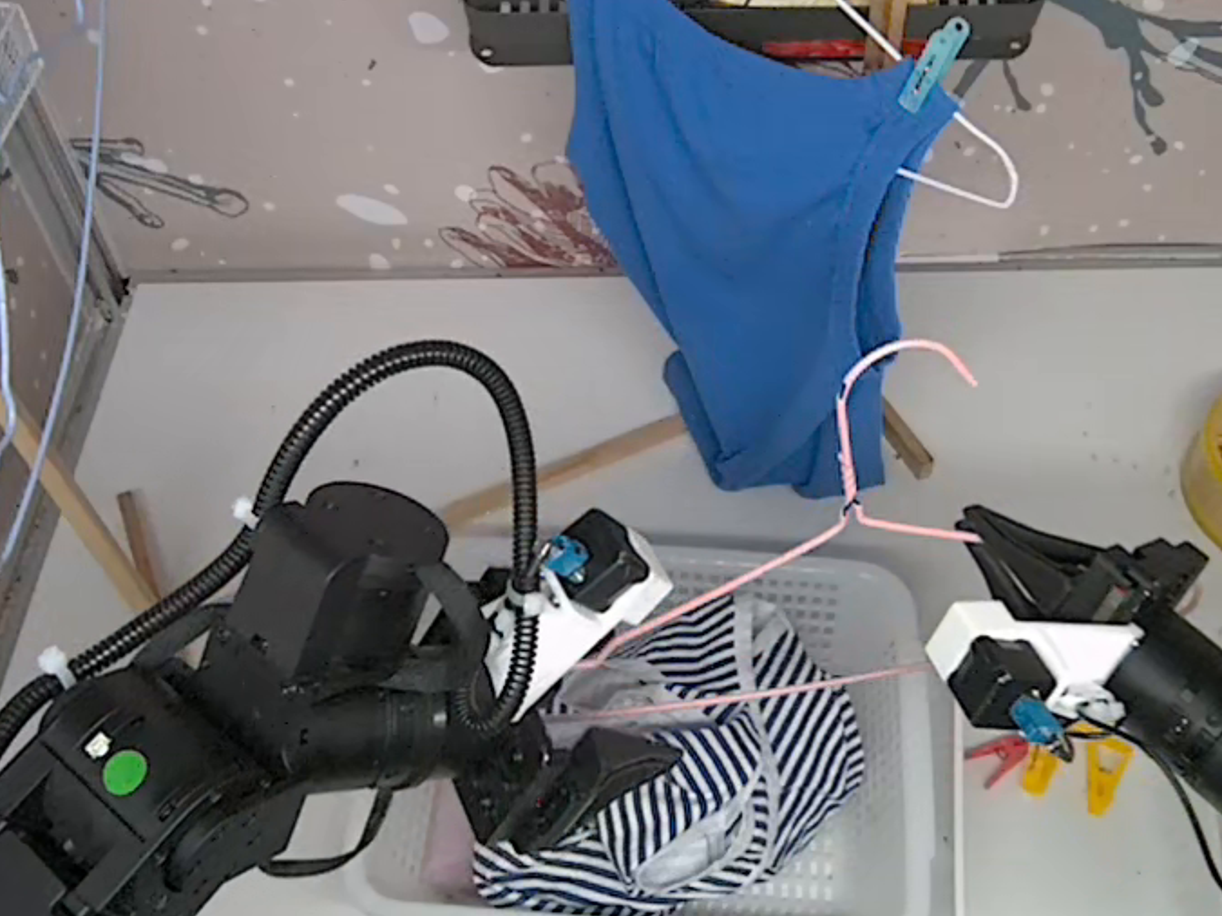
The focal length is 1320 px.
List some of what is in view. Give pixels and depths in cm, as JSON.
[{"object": "teal clothespin", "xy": [935, 58], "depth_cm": 70.8}]
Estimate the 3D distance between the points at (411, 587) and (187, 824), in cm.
11.1
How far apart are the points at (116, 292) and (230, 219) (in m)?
0.14
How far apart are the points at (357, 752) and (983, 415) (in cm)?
72.9
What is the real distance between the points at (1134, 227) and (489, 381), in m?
0.94
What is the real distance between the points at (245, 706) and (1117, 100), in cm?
96.7
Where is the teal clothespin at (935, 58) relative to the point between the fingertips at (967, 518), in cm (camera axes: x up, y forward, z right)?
24.3, 4.1, -0.8
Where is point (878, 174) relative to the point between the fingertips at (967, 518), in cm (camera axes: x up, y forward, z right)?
19.1, 10.8, -2.7
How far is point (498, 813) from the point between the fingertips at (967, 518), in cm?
27.3
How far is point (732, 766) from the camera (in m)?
0.78
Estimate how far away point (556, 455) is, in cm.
109.3
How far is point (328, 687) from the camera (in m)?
0.49
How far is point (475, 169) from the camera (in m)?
1.21
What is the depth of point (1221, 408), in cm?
110.3
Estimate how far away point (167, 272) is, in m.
1.26
